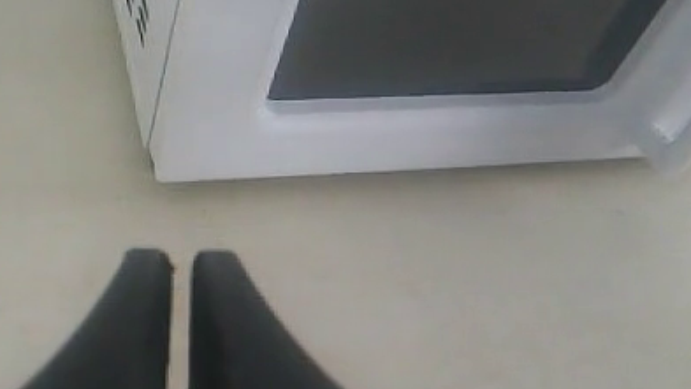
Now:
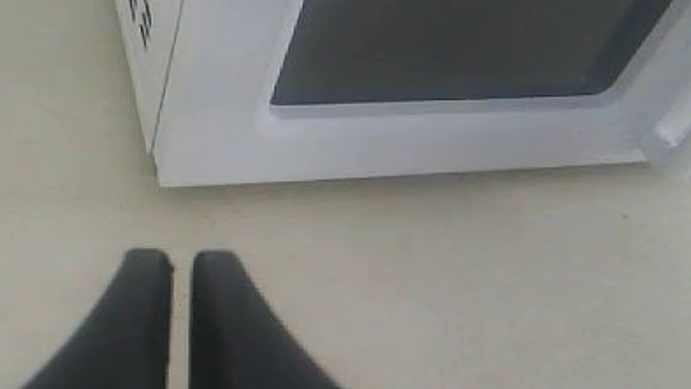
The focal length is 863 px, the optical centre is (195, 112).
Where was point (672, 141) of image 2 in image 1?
[669, 137]
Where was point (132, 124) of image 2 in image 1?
[129, 119]
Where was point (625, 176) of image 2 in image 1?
[621, 172]
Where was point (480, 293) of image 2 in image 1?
[477, 288]
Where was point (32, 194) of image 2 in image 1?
[28, 190]
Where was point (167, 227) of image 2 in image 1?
[166, 225]
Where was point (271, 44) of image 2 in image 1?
[268, 39]
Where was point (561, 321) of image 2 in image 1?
[558, 316]
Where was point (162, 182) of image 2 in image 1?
[159, 177]
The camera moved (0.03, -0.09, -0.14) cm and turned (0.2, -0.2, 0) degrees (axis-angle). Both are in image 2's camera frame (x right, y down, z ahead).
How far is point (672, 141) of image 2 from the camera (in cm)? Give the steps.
In image 1: (669, 137)
Lens distortion: small
Corrected for the turn = (669, 137) rotated by (-0.2, 0.2, 0) degrees = (673, 140)
Parallax in x = 673 - 672 = 1 px, too small to triangulate
Depth ≈ 55.1 cm
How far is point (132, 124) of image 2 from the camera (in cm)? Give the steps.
In image 1: (129, 119)
Lens distortion: small
Corrected for the turn = (129, 119) rotated by (-0.2, 0.2, 0) degrees = (132, 122)
Parallax in y = 122 - 124 = -2 px, too small to triangulate
Depth ≈ 56.1 cm
